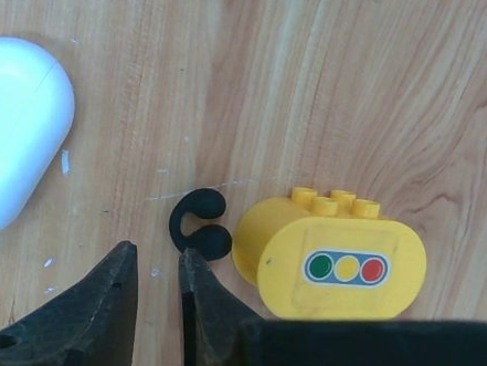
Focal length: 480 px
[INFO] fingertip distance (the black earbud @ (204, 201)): 3.4 cm
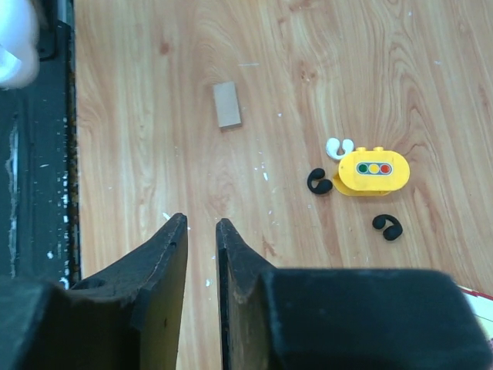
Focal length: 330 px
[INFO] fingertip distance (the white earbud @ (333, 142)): 23.3 cm
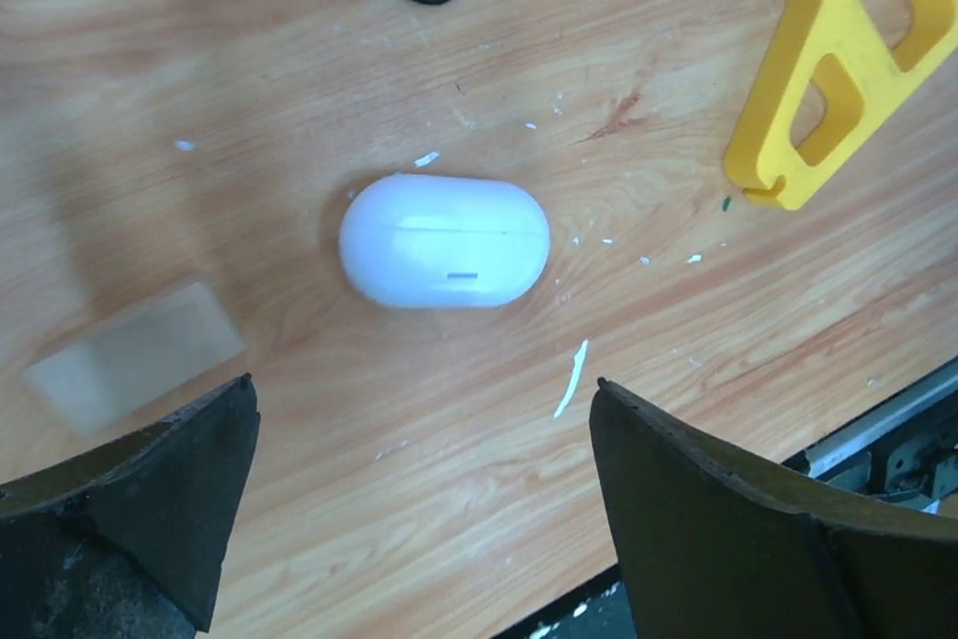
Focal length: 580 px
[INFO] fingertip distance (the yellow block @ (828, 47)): 19.8 cm
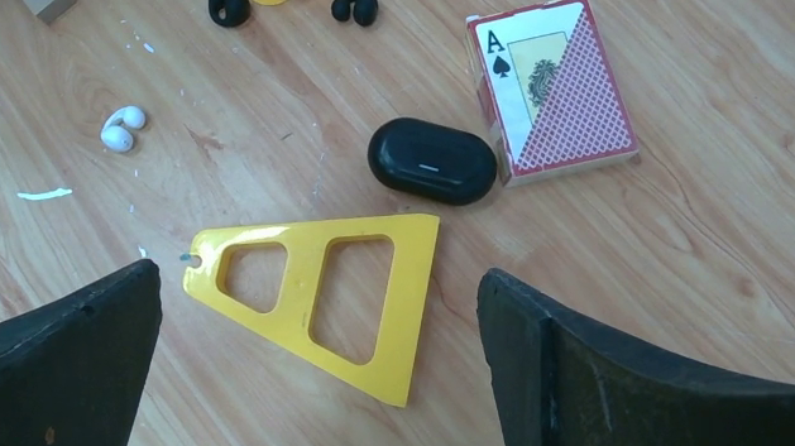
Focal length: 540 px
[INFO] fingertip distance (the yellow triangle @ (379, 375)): 13.0 cm
